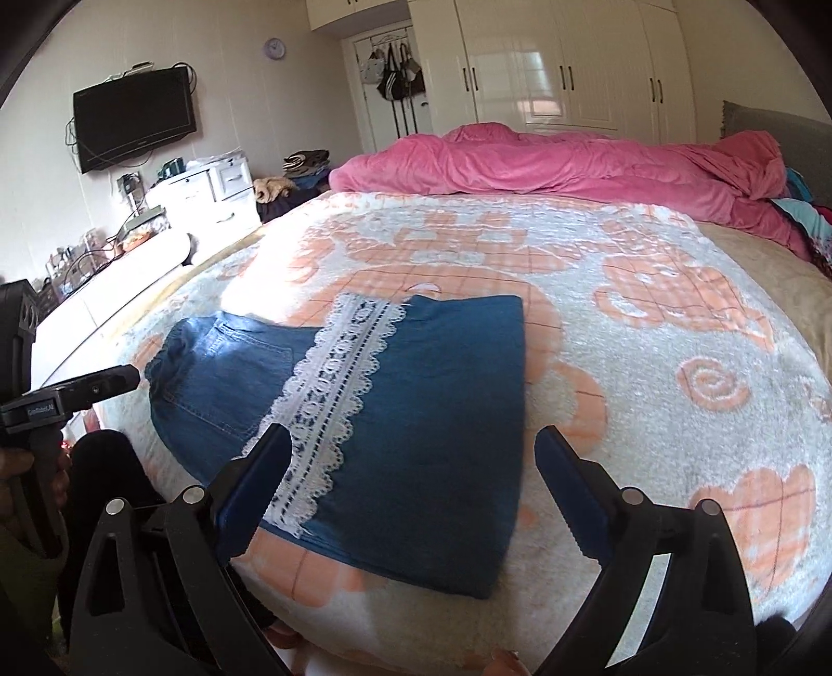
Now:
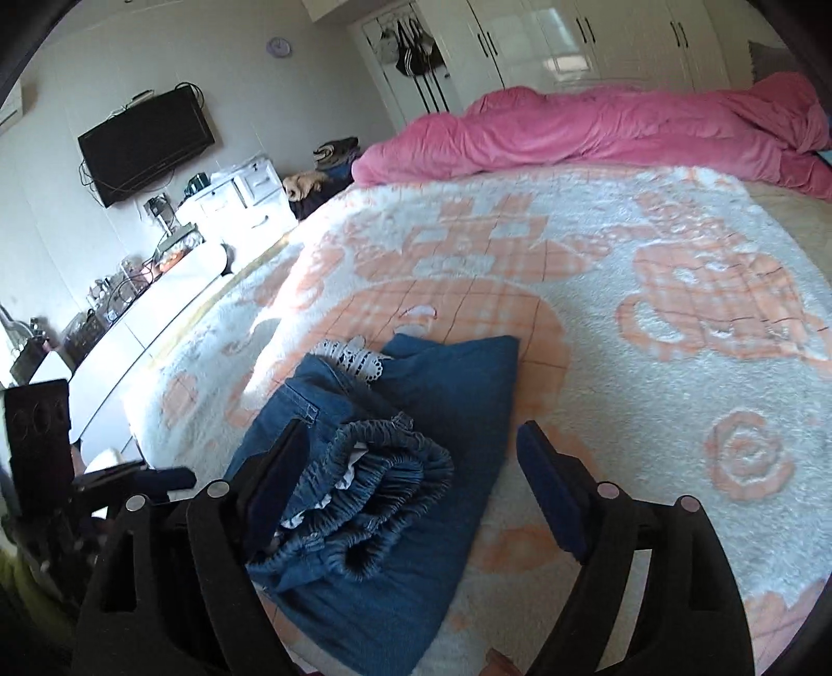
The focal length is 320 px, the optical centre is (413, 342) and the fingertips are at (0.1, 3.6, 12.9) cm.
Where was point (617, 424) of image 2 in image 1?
[609, 362]
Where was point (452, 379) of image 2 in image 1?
[473, 320]
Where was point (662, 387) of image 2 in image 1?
[636, 343]
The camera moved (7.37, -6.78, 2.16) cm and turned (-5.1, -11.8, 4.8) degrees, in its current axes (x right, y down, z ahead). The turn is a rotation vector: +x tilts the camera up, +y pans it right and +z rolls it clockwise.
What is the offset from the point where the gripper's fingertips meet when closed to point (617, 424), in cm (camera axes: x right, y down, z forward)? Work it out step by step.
In image 1: (609, 362)
Lens distortion: too large to triangulate
Depth ≈ 16.4 cm
Right of the camera ≈ 12.6 cm
Down from the camera ≈ 5.1 cm
From the fingertips = (right, down, depth) − fingertips = (12.6, 5.1, 16.4) − (0.1, 3.6, 12.9) = (12.5, 1.5, 3.5) cm
Between the fingers? no
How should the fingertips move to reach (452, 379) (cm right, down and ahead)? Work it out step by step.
In image 1: (473, 320)
Lens distortion: small
Without the rotation = (473, 320) rotated by (5.1, 11.8, -4.8) degrees = (543, 281)
Shift in y = 281 − 379 = -98 px
Pixels from centre = 281 − 342 = -61 px
Depth = (focal length × move down − pixels from centre × move ahead) ÷ shift = (320 × (-6.78) − (-61) × 2.16) ÷ (-98) = (-2169.6 − (-131.76)) ÷ (-98) = -2037.84 ÷ (-98) = 20.8 cm
Right of the camera = (x − centre x) × depth ÷ focal length = (452 − 413) × 20.8 ÷ 320 = 2.5 cm
Down from the camera = (y − centre y) × depth ÷ focal length = (379 − 342) × 20.8 ÷ 320 = 2.4 cm
From the fingertips = (right, down, depth) − fingertips = (2.5, 2.4, 20.8) − (0.1, 3.6, 12.9) = (2.4, -1.2, 7.9) cm
Between the fingers? no
